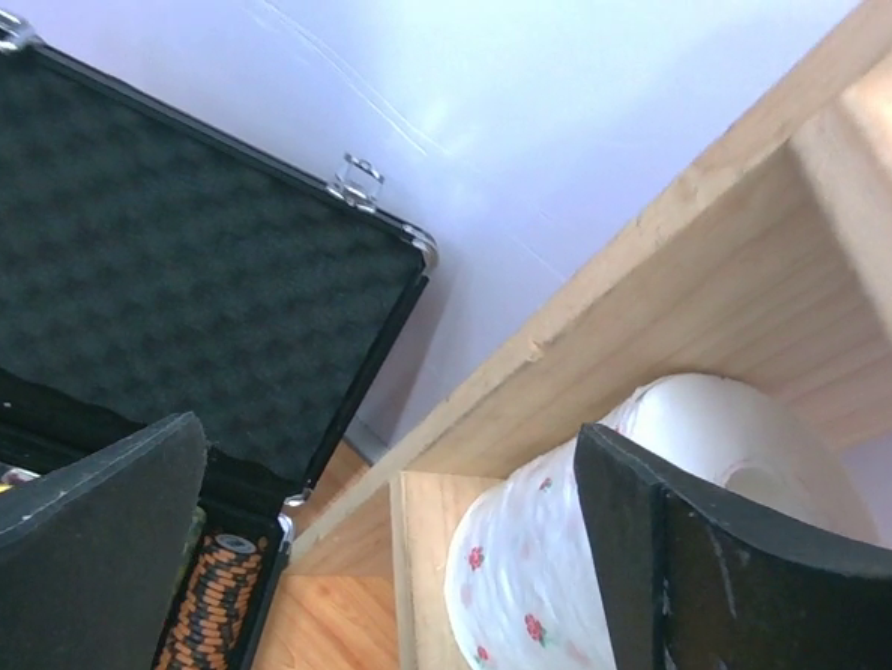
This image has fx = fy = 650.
1. Is the white dotted paper towel roll inside a full-height crop that spans from the image's left edge to the gripper?
no
2. From the camera's perspective, if the gripper moves sideways to knock the white dotted paper towel roll aside, is the gripper side closest to the white dotted paper towel roll its left or right?
right
3. If the camera rolled a half turn around its lens axis, which side of the image would the case near (125,296) be on, right or left?
right
4. Once the photo is flipped left to right, which side of the frame holds the case near (125,296), right or left?
right
